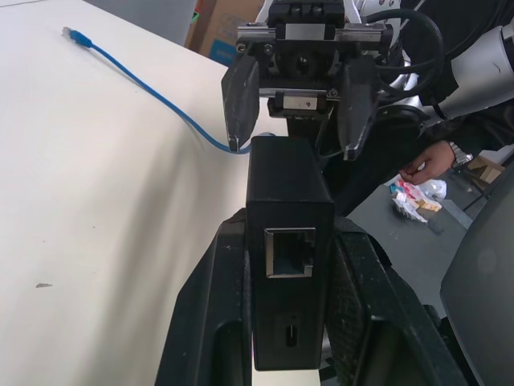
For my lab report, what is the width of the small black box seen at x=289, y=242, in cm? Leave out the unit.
1.9
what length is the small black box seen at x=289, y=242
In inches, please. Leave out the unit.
2.8
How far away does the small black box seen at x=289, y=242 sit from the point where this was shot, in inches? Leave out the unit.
2.9
